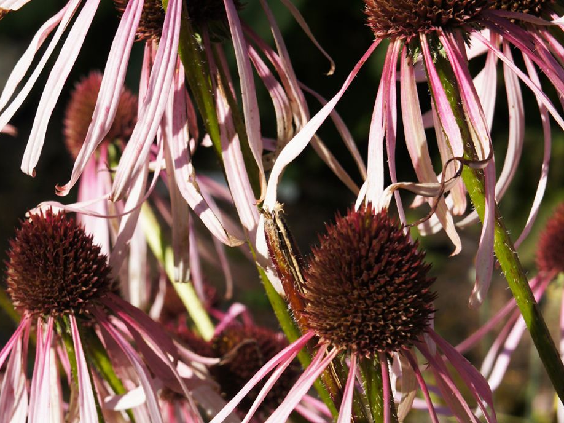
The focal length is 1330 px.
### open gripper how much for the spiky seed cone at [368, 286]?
Approximately 2.6 cm.

